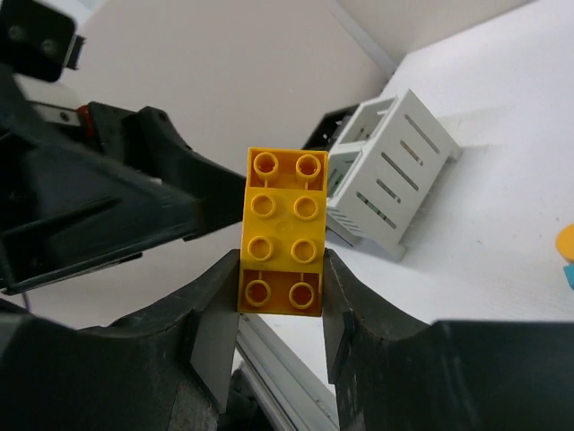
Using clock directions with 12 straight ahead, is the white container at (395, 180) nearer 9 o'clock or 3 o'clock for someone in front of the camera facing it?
9 o'clock.
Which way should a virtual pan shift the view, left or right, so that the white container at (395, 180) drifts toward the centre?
Right.
